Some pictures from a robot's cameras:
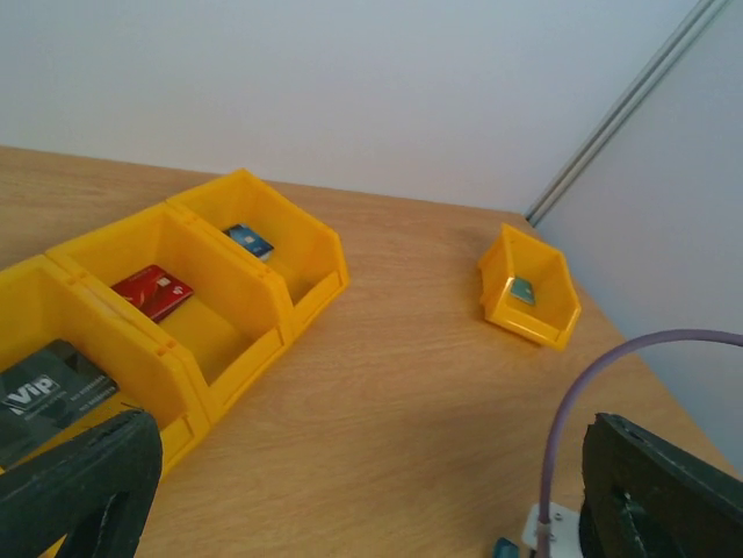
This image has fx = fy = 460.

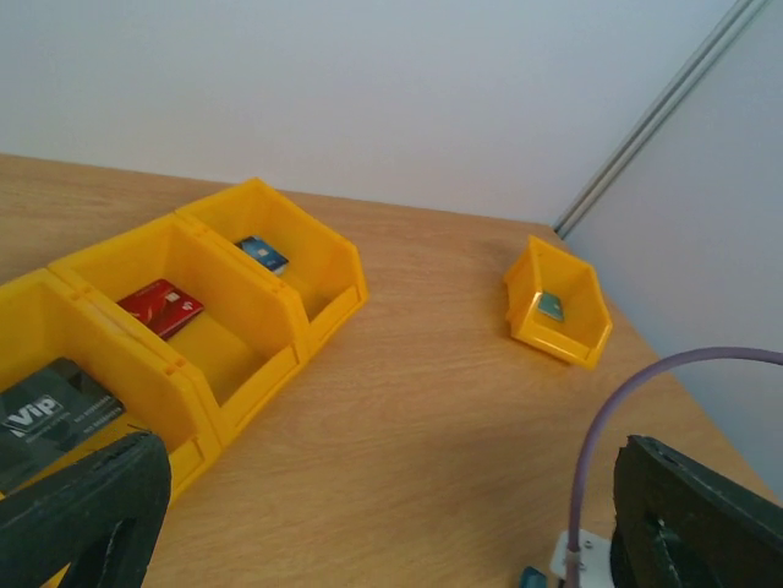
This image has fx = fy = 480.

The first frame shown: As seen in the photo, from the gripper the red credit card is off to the left.
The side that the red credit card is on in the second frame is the left.
